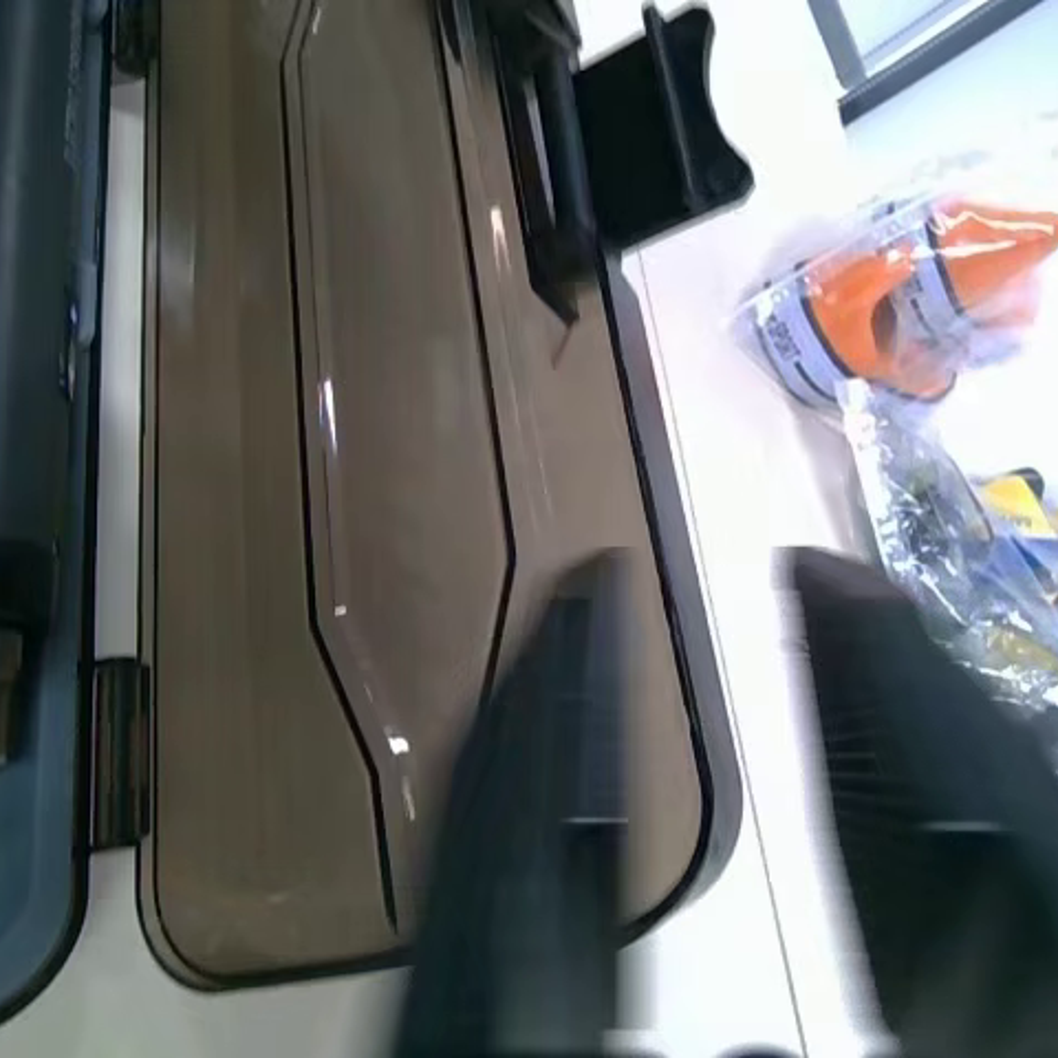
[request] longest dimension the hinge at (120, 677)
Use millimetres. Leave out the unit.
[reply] 28
